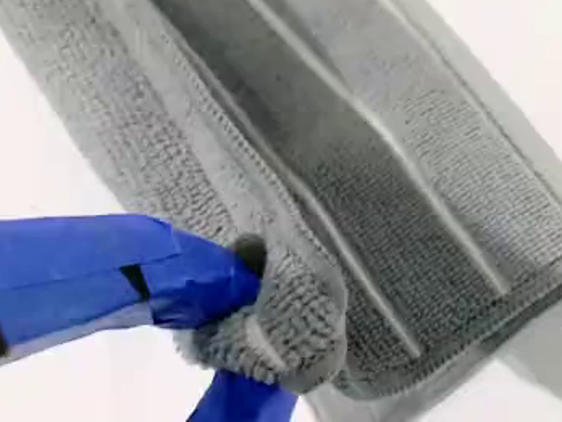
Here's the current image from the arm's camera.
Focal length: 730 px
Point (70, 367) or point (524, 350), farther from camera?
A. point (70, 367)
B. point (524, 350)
A
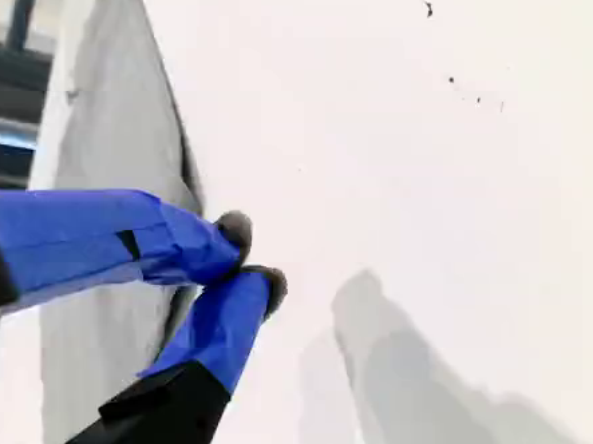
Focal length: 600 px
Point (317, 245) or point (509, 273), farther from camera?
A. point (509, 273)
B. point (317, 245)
B
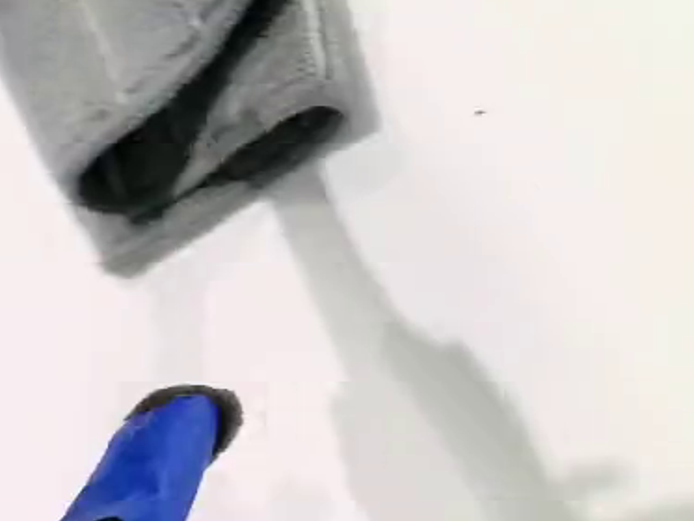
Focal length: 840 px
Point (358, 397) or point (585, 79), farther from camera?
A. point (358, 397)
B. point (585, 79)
A
